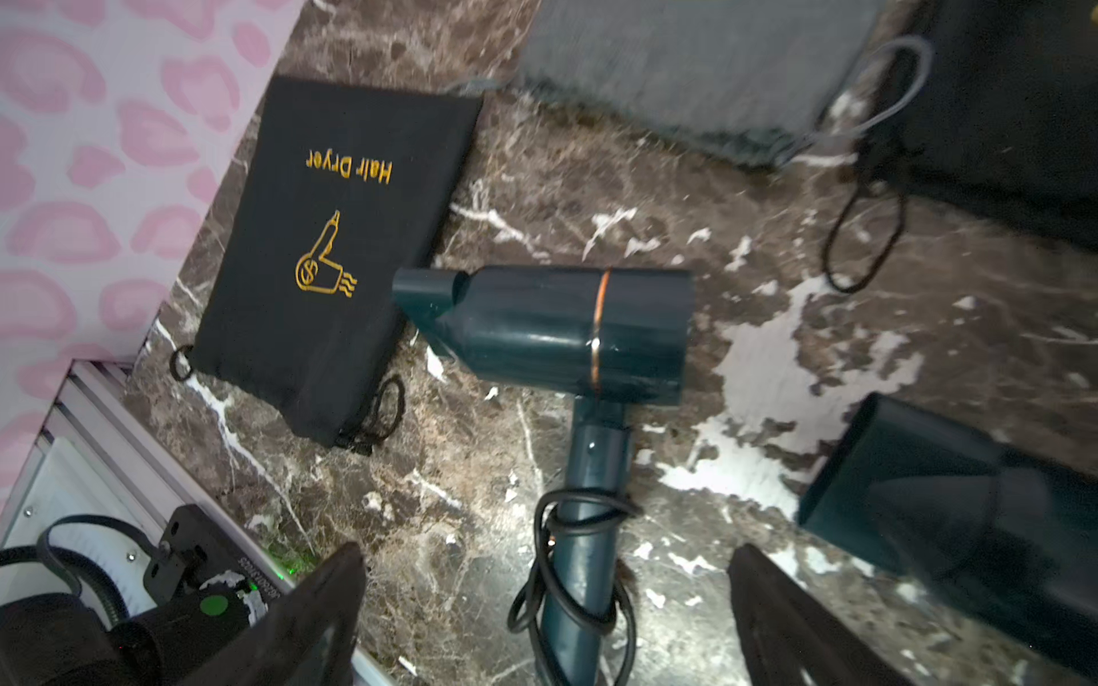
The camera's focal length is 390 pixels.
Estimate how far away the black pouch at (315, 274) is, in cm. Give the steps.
Physical size: about 24.5 cm
Opposite edges: (280, 411), (363, 88)
Size in the image = sqrt((363 - 280)^2 + (411 - 88)^2) = 333 px
Distance = focal length * physical size / size in the image = 390 * 24.5 / 333 = 28.7 cm
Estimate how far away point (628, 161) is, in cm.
25.0
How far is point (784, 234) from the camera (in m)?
0.22
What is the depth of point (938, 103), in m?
0.19
